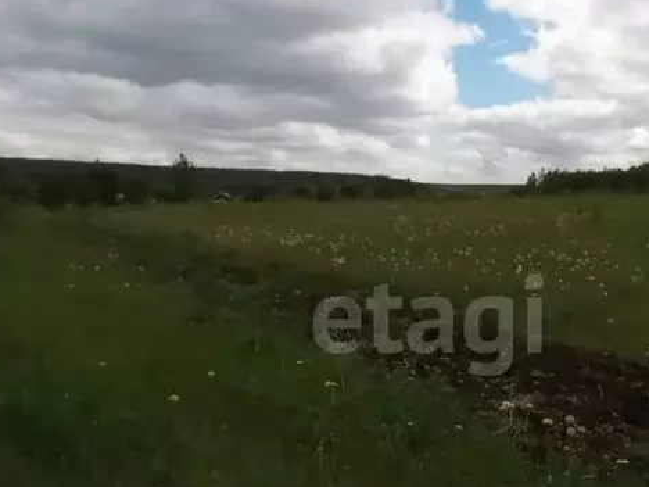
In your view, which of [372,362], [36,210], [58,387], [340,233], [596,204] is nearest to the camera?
[58,387]

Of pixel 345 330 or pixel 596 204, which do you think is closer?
pixel 345 330

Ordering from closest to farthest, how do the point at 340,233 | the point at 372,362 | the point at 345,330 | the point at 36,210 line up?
1. the point at 372,362
2. the point at 345,330
3. the point at 340,233
4. the point at 36,210

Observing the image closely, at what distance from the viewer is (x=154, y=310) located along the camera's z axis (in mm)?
13156

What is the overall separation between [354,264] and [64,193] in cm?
5736

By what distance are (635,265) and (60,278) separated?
10709 mm

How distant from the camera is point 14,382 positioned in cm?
827

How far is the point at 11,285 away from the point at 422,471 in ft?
35.1

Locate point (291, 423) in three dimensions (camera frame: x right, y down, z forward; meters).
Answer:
(-0.28, 1.59, 7.63)

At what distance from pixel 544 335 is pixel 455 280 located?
4.07 meters

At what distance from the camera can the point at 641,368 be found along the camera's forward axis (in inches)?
373

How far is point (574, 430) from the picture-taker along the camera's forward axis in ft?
24.0

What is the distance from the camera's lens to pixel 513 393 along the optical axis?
8.67 meters

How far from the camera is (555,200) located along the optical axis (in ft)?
109

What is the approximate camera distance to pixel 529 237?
2081cm

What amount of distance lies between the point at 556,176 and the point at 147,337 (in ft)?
148

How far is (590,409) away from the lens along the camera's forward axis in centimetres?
806

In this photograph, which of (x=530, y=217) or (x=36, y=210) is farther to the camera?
(x=36, y=210)

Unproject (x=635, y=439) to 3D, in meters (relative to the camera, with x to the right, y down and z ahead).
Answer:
(2.71, 1.70, 7.23)

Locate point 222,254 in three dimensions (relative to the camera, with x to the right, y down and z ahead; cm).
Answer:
(-224, 29, 2014)

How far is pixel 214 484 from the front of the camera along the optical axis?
6185 millimetres

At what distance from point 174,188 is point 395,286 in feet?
218

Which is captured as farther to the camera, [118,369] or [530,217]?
[530,217]
